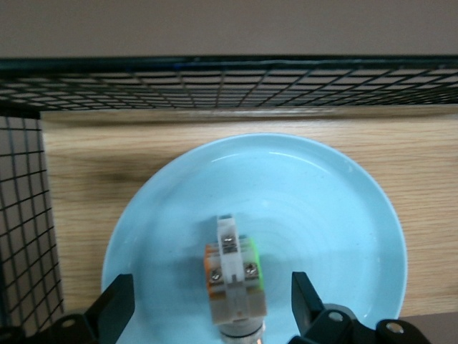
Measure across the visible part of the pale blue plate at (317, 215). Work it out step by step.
True size ≈ 18.0 cm
Edge pixels: (111, 239), (403, 239)
Size in the image = 403 - 111 = 292 px
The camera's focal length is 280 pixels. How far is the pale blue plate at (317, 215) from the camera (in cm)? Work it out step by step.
Distance = focal length × true size / size in the image = 280 × 18.0 / 292 = 17.3 cm
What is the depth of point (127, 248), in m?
0.166
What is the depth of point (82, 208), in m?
0.169
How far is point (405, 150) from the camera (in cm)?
18.6
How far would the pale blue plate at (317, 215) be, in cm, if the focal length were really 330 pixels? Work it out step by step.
Distance = focal length × true size / size in the image = 330 × 18.0 / 292 = 20.3 cm
